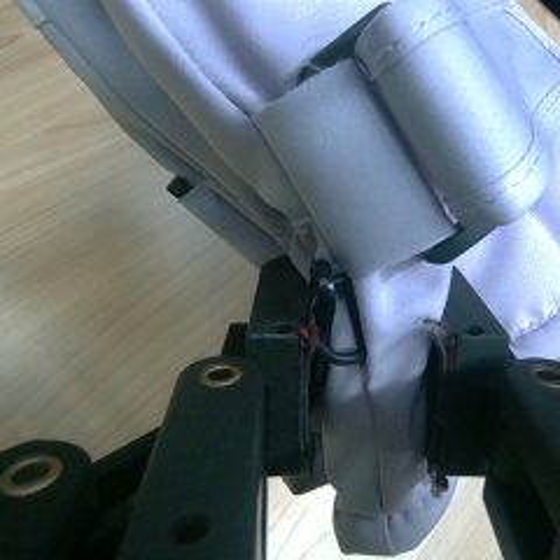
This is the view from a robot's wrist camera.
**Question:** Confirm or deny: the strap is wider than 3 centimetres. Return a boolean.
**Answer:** False

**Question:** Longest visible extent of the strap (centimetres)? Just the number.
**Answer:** 3.0

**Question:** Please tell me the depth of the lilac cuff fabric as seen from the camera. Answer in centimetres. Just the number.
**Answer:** 8.4

